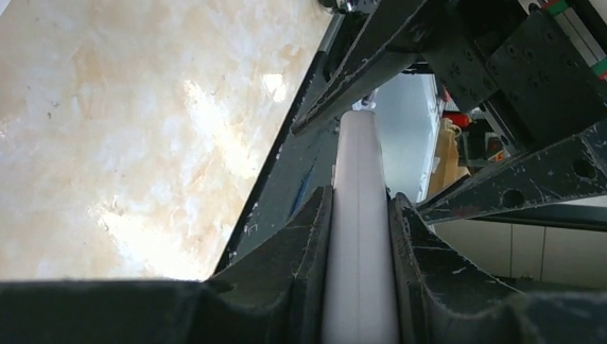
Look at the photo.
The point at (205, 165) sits 35 cm from the camera.
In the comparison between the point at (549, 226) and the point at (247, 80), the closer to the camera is the point at (247, 80).
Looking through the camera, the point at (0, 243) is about 23 cm away.
